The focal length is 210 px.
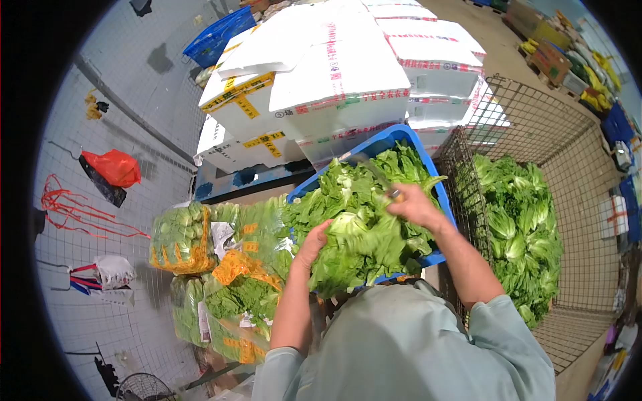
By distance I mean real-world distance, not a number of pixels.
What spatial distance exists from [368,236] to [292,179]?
120.5 cm

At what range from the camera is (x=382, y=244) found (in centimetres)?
41.9

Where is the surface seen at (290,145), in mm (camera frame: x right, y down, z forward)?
(-394, -460, 1274)

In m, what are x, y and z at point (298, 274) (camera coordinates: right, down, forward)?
(-0.113, 0.133, 0.433)

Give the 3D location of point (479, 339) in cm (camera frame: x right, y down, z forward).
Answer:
(20.6, 19.8, 23.1)

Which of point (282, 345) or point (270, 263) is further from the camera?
point (270, 263)

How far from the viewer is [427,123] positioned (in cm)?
93.5

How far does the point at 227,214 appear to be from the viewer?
44.37 inches

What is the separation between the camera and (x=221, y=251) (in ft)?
3.44

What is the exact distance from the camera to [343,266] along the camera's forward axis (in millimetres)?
422

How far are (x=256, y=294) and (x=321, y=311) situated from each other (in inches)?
14.02

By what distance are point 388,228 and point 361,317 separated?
7.37 inches

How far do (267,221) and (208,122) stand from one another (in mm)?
992

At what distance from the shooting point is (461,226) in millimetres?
1043

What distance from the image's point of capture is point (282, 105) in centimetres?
57.2

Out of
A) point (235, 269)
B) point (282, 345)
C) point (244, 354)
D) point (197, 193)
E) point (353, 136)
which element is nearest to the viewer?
point (282, 345)

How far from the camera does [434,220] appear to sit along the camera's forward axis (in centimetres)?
37.3

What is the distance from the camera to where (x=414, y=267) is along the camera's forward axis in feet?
1.95

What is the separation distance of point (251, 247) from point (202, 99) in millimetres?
1195

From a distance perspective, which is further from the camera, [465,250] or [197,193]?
[197,193]

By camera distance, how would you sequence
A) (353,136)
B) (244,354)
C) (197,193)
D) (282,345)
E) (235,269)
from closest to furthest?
(282,345)
(235,269)
(353,136)
(244,354)
(197,193)

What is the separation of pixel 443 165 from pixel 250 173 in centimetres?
146.6
